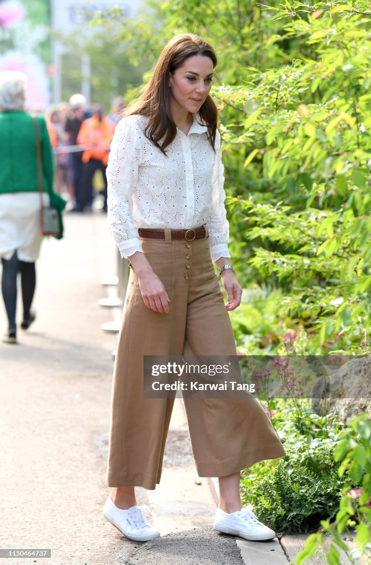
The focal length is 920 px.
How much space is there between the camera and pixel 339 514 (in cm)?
239

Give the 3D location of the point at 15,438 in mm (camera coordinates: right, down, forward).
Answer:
(-949, 872, 5121)

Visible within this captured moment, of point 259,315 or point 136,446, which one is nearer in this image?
point 136,446

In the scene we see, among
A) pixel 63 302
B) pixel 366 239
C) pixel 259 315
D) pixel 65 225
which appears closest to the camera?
pixel 366 239

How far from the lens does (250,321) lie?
6.90m

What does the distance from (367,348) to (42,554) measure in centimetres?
173

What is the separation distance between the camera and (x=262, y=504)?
3881mm

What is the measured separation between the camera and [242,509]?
3.78 metres

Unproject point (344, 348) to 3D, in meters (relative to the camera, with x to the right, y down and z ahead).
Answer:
(0.90, 0.38, 5.20)

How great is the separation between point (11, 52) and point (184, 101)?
36.5m

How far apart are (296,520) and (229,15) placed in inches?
166

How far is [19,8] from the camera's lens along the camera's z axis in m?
38.7

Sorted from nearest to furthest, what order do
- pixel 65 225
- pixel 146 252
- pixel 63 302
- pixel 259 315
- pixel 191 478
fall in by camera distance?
pixel 146 252 < pixel 191 478 < pixel 259 315 < pixel 63 302 < pixel 65 225

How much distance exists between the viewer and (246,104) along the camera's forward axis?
324cm

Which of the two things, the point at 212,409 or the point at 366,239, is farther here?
the point at 212,409

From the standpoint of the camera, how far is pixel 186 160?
373cm

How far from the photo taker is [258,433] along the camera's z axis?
12.4 ft

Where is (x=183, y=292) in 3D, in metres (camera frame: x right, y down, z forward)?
(-0.01, 0.04, 3.74)

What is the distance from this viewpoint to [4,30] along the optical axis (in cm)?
3872

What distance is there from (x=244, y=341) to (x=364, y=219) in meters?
4.00

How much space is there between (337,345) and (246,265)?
2049 mm

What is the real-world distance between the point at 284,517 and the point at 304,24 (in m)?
2.19

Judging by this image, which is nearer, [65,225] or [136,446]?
[136,446]
